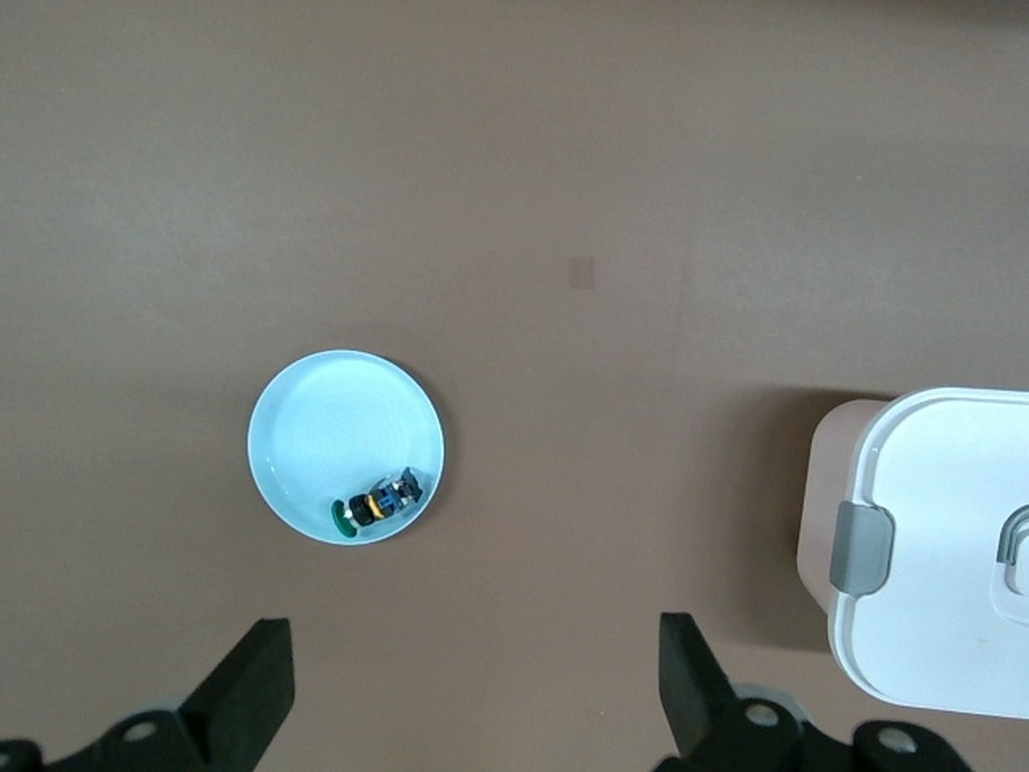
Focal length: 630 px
Tell me if the light blue plate at [307, 435] is wider than 9 centimetres. (yes/no)
=> Yes.
